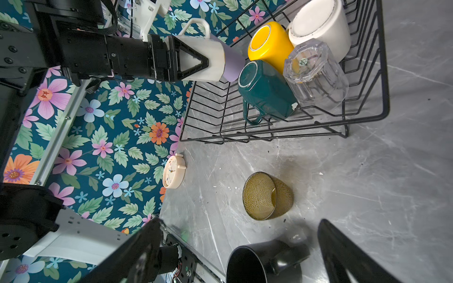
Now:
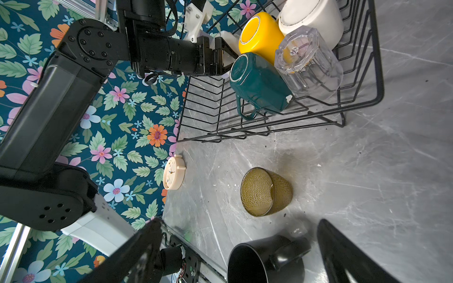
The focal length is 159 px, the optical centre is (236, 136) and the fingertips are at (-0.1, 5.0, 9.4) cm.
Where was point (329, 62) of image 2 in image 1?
[336, 74]
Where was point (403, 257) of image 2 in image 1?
[400, 268]
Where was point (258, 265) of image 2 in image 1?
[258, 268]
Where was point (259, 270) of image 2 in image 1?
[259, 273]
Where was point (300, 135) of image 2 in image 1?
[303, 143]
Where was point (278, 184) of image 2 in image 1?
[281, 189]
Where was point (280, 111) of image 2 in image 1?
[285, 118]
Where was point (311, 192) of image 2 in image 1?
[312, 199]
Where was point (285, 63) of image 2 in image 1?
[293, 73]
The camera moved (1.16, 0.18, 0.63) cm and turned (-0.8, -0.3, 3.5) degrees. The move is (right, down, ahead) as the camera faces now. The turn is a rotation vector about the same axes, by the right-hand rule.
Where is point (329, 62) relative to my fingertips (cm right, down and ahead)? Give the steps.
Match in image 1: (336, 74)
Lens distortion: small
Corrected for the turn = (336, 74) rotated by (0.8, 0.3, -3.5) degrees = (334, 65)
Parallax in x = 334 - 329 = 5 px, too small to triangulate
Depth ~ 22.7 cm
Right of the camera ~ 13.2 cm
Down from the camera ~ -10.0 cm
Offset = (right, down, depth) - fingertips = (13.2, -10.0, 22.7) - (-0.1, 5.0, 9.4) = (13.3, -15.0, 13.3) cm
Between the fingers? no
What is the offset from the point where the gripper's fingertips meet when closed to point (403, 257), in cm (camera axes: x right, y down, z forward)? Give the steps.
Match in image 1: (400, 268)
Lens distortion: small
Corrected for the turn = (400, 268) rotated by (0.8, 0.3, -3.5) degrees = (408, 255)
Parallax in x = 408 - 403 = 5 px, too small to triangulate
Depth ~ 18.4 cm
Right of the camera ~ 19.3 cm
Down from the camera ~ 13.3 cm
Offset = (right, down, depth) - fingertips = (19.3, 13.3, 18.4) - (-0.1, 5.0, 9.4) = (19.4, 8.3, 9.0) cm
Between the fingers? no
